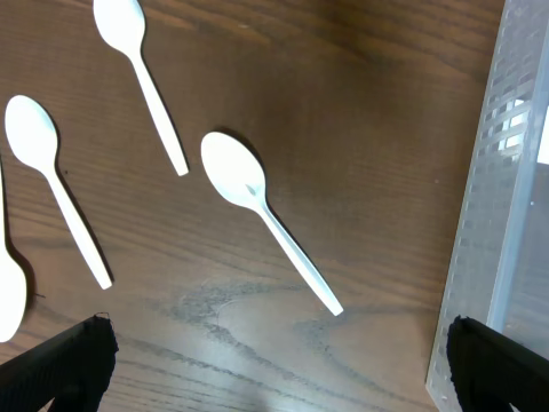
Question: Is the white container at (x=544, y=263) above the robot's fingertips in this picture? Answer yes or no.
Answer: yes

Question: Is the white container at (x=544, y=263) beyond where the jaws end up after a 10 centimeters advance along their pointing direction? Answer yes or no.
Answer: yes

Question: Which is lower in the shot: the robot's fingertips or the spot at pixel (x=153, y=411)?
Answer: the spot at pixel (x=153, y=411)

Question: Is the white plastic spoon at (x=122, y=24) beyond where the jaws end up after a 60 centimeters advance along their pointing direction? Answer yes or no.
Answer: no

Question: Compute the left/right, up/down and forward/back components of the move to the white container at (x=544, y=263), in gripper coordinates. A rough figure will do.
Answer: right 21 centimeters; down 9 centimeters; forward 16 centimeters

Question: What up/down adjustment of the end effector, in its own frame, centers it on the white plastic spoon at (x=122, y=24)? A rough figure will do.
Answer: up 7 centimeters

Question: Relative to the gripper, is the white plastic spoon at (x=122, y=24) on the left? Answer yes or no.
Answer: yes

